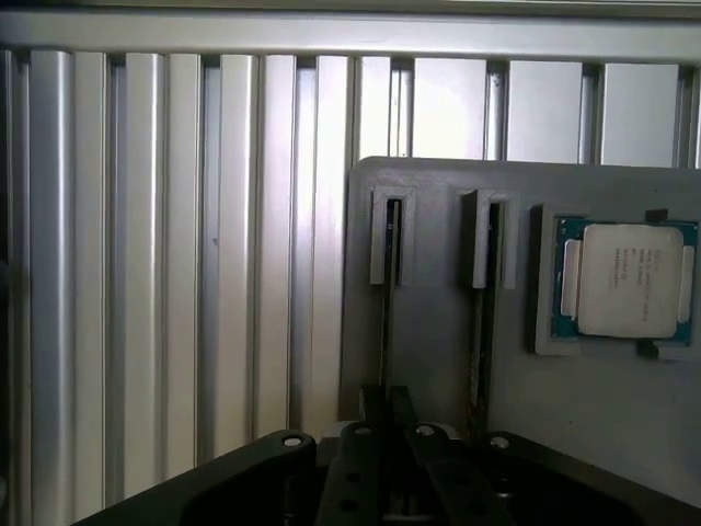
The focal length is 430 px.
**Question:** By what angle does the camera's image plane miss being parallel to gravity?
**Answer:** 89 degrees

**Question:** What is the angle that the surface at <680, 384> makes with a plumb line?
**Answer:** 89 degrees

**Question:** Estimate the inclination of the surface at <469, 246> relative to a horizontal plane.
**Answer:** 87 degrees

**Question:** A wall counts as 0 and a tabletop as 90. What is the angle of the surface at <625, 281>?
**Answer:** 89 degrees

